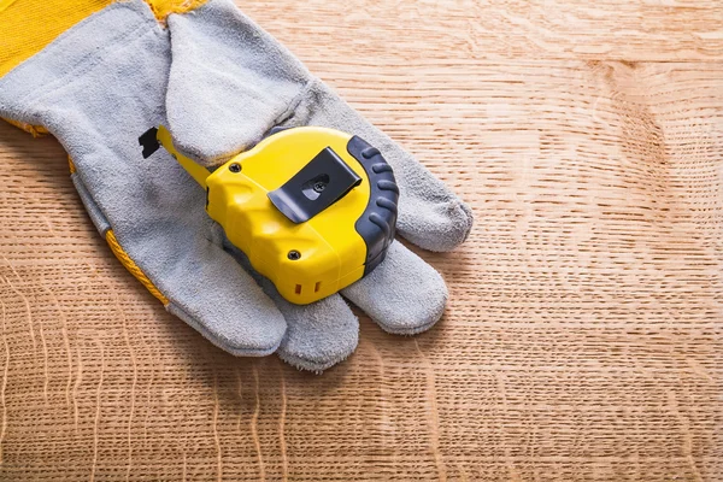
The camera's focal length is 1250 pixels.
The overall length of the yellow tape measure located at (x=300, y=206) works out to 4.5 in.
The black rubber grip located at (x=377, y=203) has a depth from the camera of 20.6 in.
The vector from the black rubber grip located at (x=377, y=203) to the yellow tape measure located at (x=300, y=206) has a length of 1.3 in.
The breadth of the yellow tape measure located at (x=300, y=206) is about 2.7 in.
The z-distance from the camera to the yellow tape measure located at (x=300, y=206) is 20.4 in.
